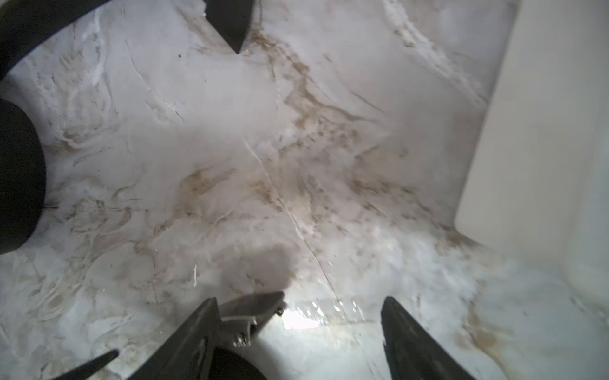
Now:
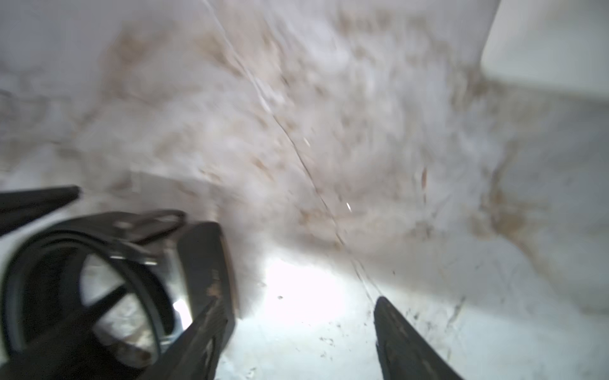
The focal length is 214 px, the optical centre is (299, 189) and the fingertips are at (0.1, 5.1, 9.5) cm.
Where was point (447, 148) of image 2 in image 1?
[434, 280]
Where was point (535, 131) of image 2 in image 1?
[498, 275]
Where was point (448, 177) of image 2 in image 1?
[436, 300]
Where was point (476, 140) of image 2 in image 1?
[455, 276]
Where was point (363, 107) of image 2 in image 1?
[372, 244]
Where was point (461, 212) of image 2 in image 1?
[448, 328]
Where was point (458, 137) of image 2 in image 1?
[442, 273]
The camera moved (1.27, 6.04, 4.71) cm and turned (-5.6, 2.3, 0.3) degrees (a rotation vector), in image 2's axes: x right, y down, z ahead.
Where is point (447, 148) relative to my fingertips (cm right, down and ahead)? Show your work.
Same point in image 1: (434, 280)
Lens distortion: small, but non-square pixels can throw off triangulation
Depth by eye ~ 10.4 cm
Right of the camera ~ 7.2 cm
Down from the camera ~ -1.8 cm
From the fingertips = (right, down, depth) - fingertips = (7.2, -1.8, 10.4) - (0.1, 5.1, 9.5) = (7.1, -6.9, 0.9) cm
Between the fingers? no
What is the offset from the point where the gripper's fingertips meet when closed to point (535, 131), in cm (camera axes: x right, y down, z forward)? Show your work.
Same point in image 1: (498, 275)
Lens distortion: small, but non-square pixels can throw off triangulation
Depth by eye ~ 9.6 cm
Right of the camera ~ 10.6 cm
Down from the camera ~ -2.4 cm
From the fingertips = (right, down, depth) - fingertips = (10.6, -2.4, 9.6) - (0.1, 5.1, 9.5) = (10.5, -7.5, 0.1) cm
Between the fingers? no
